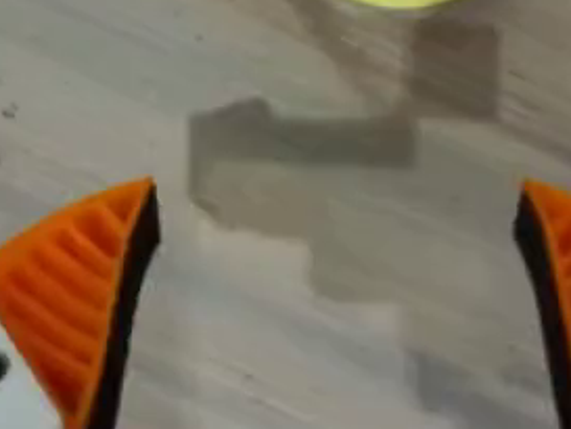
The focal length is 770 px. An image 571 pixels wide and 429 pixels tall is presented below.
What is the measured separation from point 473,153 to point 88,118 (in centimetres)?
14.8

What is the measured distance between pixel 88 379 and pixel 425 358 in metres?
0.186

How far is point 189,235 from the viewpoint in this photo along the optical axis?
12.20 inches

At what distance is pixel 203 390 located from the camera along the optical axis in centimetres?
33.5

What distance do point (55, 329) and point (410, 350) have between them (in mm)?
179

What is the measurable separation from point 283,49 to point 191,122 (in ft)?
0.151

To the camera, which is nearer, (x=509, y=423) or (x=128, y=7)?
(x=128, y=7)

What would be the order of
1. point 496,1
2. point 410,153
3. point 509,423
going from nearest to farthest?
point 496,1 → point 410,153 → point 509,423

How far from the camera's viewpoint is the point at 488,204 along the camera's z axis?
0.288 m

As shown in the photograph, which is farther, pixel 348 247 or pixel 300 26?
pixel 348 247

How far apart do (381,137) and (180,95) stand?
7.8cm

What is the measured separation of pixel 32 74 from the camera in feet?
0.970

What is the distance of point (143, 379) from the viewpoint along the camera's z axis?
1.106 feet

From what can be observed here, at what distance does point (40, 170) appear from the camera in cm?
30.9

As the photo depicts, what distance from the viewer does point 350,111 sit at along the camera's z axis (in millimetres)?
283

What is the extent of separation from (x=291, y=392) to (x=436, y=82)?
144mm

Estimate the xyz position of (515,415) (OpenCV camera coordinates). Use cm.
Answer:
(9.5, 8.2, 31.8)

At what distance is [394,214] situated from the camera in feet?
0.966

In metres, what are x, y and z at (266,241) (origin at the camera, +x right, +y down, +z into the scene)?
(-0.007, 0.011, 0.306)

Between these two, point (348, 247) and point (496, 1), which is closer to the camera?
point (496, 1)

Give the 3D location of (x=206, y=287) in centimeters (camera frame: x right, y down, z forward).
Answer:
(-3.2, 3.0, 31.7)

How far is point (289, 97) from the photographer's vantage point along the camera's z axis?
0.932 ft

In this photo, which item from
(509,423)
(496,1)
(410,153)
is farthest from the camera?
(509,423)
